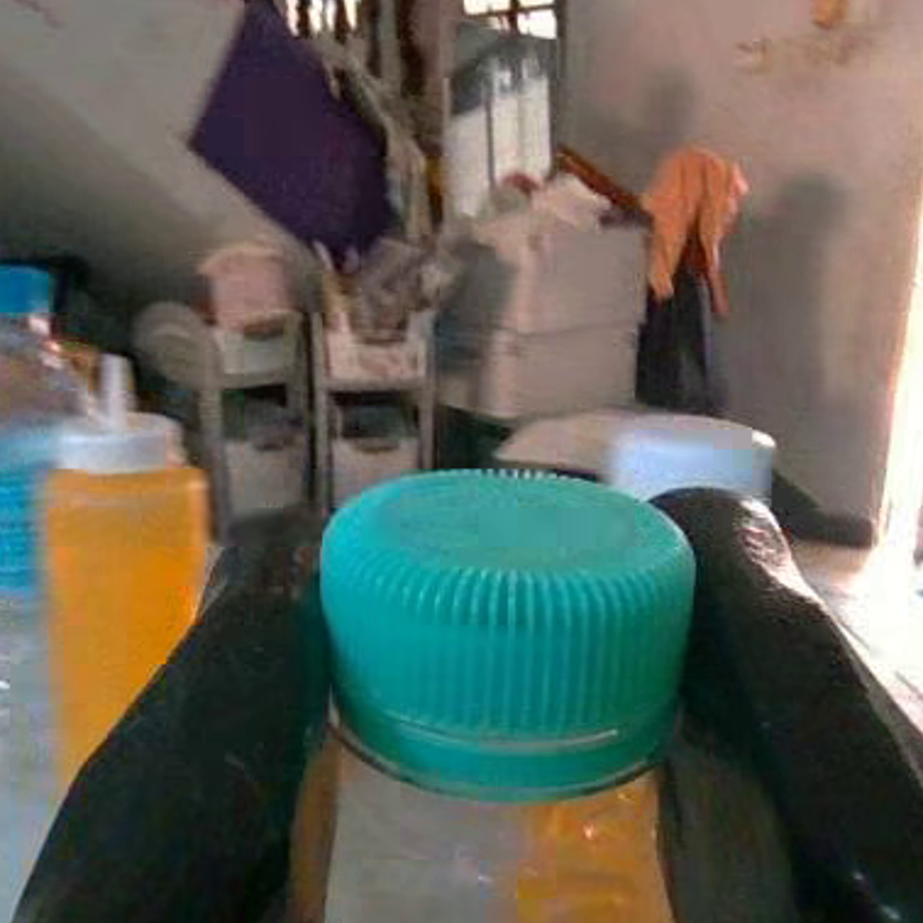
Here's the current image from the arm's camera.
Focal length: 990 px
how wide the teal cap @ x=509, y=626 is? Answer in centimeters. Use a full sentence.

To fit around the teal cap @ x=509, y=626, the fingers should spread 2.6 centimeters.

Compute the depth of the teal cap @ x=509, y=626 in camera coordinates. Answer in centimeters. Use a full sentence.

The depth of the teal cap @ x=509, y=626 is 6.8 centimeters.

